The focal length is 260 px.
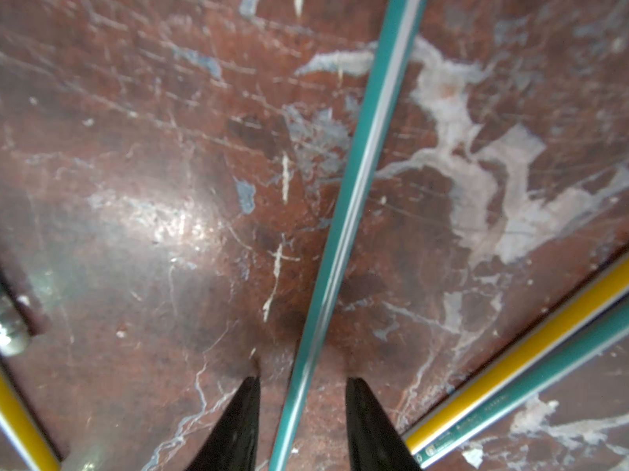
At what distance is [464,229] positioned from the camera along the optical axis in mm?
80

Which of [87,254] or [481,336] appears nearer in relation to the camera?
[87,254]

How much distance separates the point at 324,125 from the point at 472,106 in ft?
0.12

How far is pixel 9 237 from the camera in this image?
0.07 m

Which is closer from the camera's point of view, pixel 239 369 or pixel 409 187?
pixel 409 187

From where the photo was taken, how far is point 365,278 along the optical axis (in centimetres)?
8.5

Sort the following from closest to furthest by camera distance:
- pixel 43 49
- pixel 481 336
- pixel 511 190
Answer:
pixel 43 49, pixel 511 190, pixel 481 336

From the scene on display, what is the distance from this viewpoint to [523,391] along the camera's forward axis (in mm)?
104

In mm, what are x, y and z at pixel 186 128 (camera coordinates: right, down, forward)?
(-31, -24, 62)

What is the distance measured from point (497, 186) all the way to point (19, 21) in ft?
0.38

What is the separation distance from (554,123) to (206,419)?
0.15m

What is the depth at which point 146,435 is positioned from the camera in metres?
0.11

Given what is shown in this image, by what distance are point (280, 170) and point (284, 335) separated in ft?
0.18

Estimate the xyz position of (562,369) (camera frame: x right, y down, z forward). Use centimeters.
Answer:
(8.9, 4.5, 9.9)

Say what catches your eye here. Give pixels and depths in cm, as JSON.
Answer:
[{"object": "teal pencil", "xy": [345, 212], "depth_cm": 7.2}]

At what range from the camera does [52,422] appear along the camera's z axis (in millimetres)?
101

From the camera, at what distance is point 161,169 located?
65 millimetres

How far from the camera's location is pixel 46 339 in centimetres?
8.4
